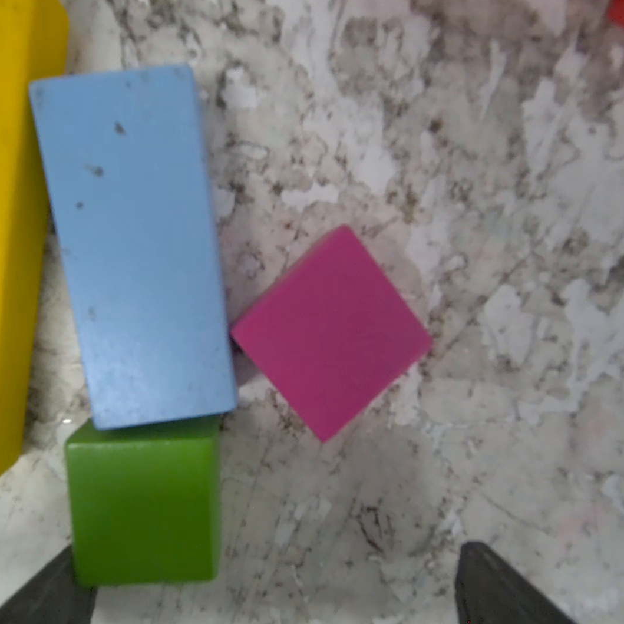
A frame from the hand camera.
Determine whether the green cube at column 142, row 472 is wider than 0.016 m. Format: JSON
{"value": true}
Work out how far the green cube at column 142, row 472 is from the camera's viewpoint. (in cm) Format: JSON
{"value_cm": 8.0}
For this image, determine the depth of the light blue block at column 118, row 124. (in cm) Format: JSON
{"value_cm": 7.1}
